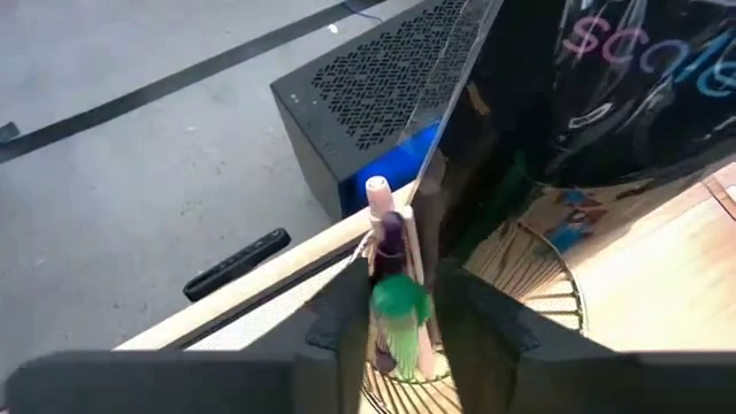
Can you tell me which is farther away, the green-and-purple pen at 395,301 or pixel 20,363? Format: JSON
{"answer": "pixel 20,363"}
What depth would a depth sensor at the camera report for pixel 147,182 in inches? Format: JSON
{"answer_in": 48.4}
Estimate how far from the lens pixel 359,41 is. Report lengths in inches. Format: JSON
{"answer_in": 28.9}
